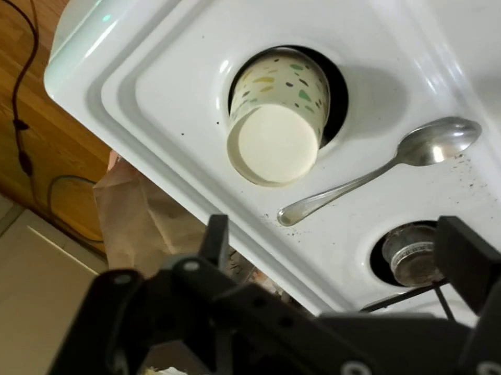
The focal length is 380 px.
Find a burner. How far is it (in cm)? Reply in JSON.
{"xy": [408, 255], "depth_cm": 39.1}
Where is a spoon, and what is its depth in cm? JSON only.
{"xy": [360, 179], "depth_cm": 36.2}
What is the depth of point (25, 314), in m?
1.394
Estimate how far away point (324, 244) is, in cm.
41.4
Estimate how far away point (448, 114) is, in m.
0.315
